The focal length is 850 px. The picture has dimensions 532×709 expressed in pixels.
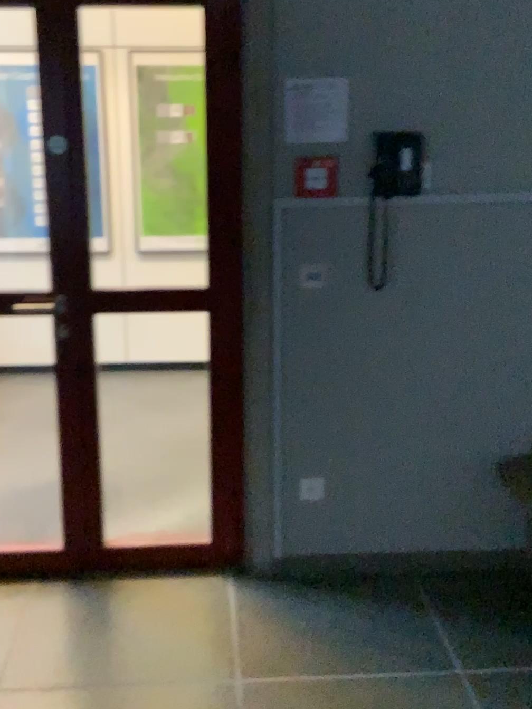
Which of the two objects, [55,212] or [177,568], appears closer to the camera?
[55,212]

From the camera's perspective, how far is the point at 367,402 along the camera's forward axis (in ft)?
10.3

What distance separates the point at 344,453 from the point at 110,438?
1874 millimetres

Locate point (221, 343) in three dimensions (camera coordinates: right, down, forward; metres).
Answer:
(-0.16, -0.04, 3.10)

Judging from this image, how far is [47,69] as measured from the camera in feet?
9.16

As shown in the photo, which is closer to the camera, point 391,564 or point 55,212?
point 55,212

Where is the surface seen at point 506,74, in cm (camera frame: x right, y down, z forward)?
(81, -95, 286)

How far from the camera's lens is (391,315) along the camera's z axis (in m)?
3.07

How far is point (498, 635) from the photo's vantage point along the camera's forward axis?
287 centimetres

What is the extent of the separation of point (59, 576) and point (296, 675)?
1035 millimetres

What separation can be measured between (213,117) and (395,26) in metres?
0.68

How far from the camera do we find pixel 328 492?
10.6 feet

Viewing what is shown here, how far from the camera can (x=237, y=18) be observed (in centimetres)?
280

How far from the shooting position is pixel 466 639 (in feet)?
9.34

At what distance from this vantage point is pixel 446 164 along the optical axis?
2941 mm

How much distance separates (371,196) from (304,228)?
26cm

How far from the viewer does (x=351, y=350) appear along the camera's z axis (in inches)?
122

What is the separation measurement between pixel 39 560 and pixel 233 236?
1400 millimetres

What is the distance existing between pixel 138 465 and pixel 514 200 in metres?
2.27

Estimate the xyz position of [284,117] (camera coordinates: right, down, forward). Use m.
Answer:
(0.06, -0.81, 2.87)
